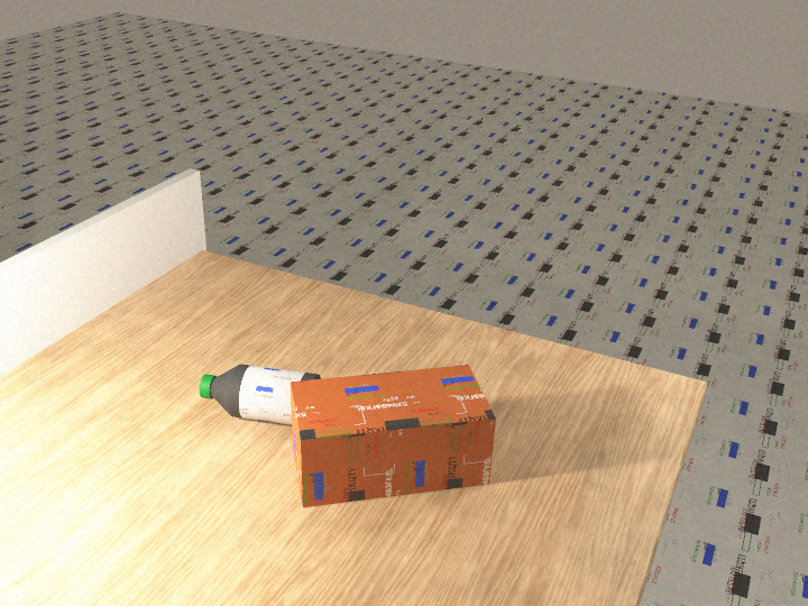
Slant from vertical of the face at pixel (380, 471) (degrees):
0
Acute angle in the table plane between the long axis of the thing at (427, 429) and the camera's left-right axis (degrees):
12
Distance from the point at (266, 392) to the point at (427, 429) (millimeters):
223
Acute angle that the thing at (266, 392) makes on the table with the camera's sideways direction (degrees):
10
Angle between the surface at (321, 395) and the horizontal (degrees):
0
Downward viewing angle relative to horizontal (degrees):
29
